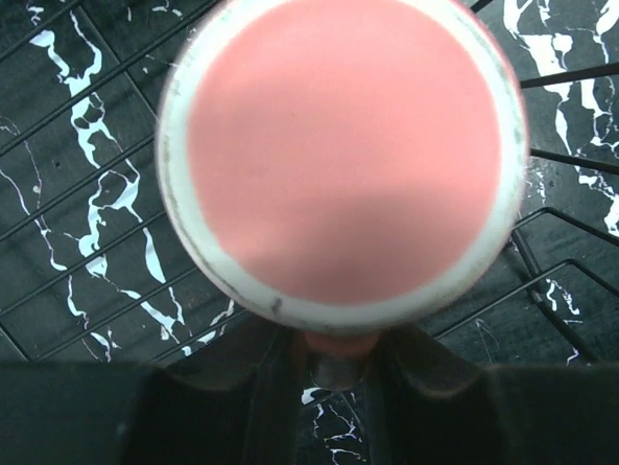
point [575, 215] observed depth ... 20 cm.
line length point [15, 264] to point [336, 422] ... 17 cm.
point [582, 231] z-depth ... 20 cm.
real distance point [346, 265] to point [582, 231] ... 17 cm.
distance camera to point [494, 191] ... 6 cm.
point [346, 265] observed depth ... 7 cm.
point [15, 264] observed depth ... 22 cm.
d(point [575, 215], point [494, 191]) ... 16 cm.
